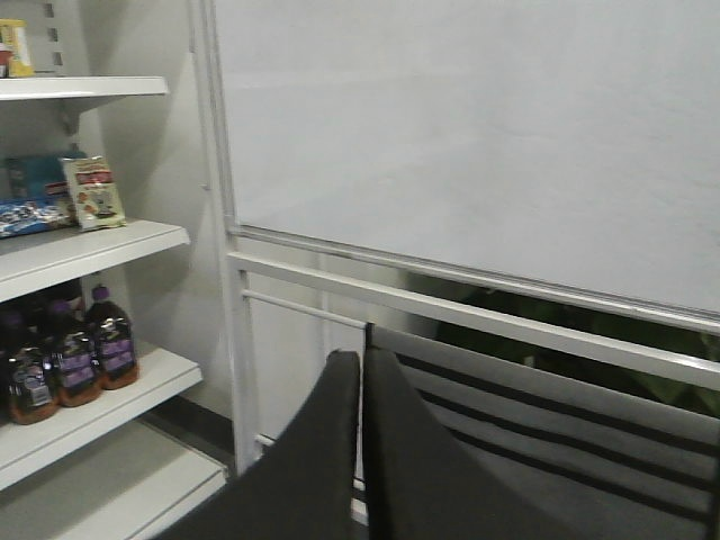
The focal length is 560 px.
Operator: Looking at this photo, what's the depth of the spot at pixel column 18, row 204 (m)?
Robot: approximately 1.115 m
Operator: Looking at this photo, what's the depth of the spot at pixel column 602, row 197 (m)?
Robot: approximately 0.525 m
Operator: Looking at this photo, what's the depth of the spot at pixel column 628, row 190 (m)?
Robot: approximately 0.511 m
